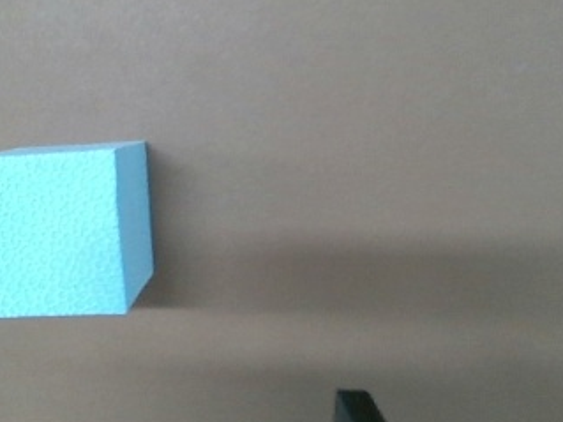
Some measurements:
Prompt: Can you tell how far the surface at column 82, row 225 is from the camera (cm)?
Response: 23.9 centimeters.

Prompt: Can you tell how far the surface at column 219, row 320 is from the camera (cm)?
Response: 30.9 centimeters.

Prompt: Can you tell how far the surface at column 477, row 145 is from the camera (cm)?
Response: 29.9 centimeters.

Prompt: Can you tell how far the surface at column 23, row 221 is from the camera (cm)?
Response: 24.0 centimeters.

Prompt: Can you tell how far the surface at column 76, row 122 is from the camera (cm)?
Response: 29.4 centimeters.

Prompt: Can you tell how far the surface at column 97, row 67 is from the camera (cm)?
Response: 29.1 centimeters.

